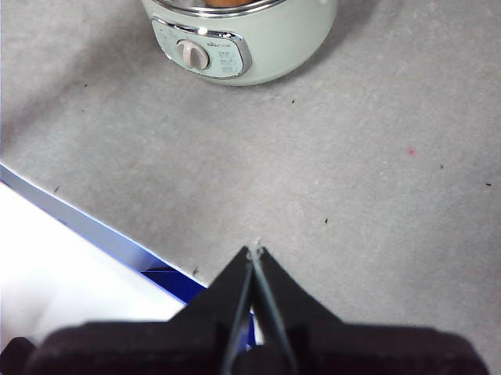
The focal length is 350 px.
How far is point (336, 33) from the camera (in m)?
0.489
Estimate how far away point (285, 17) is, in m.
0.372
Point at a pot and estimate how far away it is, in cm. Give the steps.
Position in the image: (274, 47)
Edges: (157, 42), (322, 42)
Span in pixels = 322 - 157 = 165 px
Physical span ~ 20.3 cm
Depth = focal length * physical span / span in pixels = 350 * 20.3 / 165 = 43.1 cm
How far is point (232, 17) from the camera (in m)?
0.357
